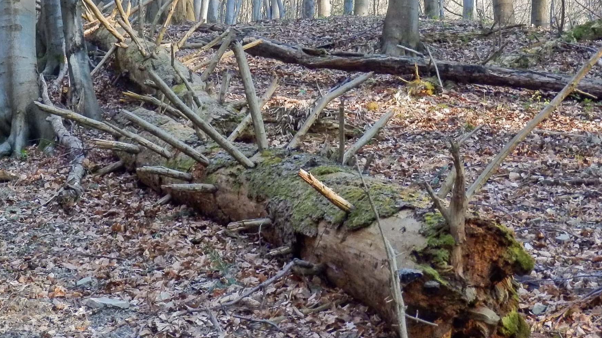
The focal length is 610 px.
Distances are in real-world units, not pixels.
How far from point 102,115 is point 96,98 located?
295 mm

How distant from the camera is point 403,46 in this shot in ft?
34.1

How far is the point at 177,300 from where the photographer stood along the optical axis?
4.13m

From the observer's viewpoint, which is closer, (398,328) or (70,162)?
(398,328)

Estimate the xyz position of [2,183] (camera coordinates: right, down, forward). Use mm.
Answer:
(-3232, 154, 6521)

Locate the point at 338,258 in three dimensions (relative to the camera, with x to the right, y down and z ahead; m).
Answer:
(0.23, 0.57, 3.90)

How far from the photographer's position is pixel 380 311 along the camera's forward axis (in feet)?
11.7

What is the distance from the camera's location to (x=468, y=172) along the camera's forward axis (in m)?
6.38

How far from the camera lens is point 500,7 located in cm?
1377

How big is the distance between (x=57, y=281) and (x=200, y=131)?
7.95 feet

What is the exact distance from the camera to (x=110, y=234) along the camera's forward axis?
5.41 m

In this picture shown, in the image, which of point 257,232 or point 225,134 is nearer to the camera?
point 257,232

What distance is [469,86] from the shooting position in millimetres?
10129

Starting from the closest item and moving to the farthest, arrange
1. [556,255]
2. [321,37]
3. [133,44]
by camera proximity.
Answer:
[556,255], [133,44], [321,37]

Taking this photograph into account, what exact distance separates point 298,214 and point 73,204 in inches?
109

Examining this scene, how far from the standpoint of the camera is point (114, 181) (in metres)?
6.81

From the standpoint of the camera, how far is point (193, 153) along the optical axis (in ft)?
18.2

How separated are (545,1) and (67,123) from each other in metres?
12.8

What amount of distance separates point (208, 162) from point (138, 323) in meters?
2.08

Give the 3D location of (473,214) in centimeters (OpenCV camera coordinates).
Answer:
(95, 25, 339)

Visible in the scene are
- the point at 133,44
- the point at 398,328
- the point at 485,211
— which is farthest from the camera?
the point at 133,44

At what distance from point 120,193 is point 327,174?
284 centimetres

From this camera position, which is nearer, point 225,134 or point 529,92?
point 225,134
